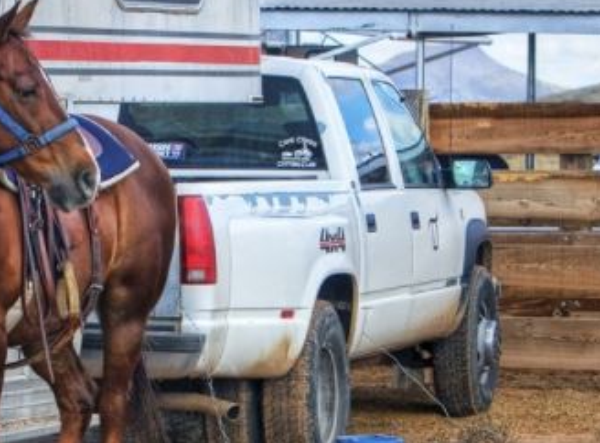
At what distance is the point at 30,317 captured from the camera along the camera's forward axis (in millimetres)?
8659

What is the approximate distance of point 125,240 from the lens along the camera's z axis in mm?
9436

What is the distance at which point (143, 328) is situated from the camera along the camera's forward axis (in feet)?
31.5

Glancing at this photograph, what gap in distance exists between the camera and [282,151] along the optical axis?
1185 cm

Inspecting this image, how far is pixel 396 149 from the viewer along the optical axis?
12784 millimetres

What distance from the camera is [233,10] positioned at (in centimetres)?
1170

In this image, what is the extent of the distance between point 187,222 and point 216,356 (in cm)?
64

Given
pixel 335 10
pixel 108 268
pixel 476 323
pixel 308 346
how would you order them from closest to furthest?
pixel 108 268
pixel 308 346
pixel 476 323
pixel 335 10

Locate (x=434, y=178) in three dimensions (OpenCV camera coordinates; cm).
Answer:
(78, -25, 1341)

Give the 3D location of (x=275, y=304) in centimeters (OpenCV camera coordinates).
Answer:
(-12, 39, 1077)

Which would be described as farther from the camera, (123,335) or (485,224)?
(485,224)

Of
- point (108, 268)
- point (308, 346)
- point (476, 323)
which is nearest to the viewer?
point (108, 268)

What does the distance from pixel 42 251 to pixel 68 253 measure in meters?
0.24

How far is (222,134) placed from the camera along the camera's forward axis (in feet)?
38.9

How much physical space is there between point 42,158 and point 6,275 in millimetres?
554

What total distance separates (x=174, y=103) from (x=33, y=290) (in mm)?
3268

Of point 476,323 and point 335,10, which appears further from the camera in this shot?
point 335,10

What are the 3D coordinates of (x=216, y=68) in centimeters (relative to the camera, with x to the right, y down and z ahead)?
(-42, -77, 1151)

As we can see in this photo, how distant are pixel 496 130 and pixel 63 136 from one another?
8.47 m

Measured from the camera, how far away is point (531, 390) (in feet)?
52.1

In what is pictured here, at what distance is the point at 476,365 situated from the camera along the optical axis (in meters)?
14.2

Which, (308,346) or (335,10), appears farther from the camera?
(335,10)

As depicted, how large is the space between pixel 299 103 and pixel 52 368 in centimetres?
300
